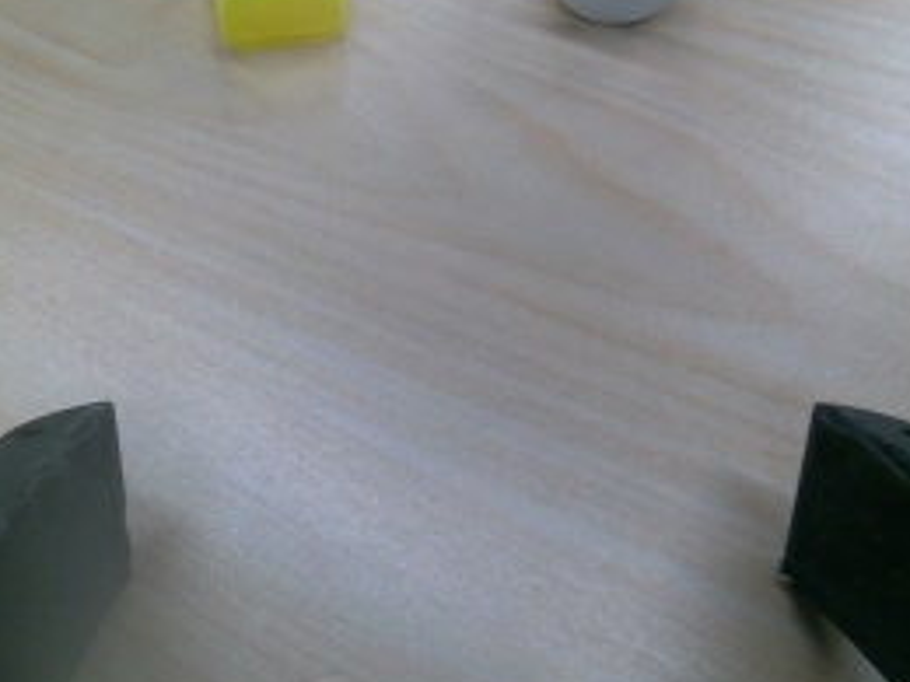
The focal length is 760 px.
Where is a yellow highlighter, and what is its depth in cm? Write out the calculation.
Position in the image: (271, 19)
Endpoints: (218, 12), (344, 12)
Size in the image = 344 − 218 = 126 px
Physical size ≈ 2.3 cm
Depth = focal length × physical size / size in the image = 760 × 2.3 / 126 = 13.9 cm
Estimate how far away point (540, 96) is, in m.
0.14
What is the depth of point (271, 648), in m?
0.10
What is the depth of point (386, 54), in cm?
14.5
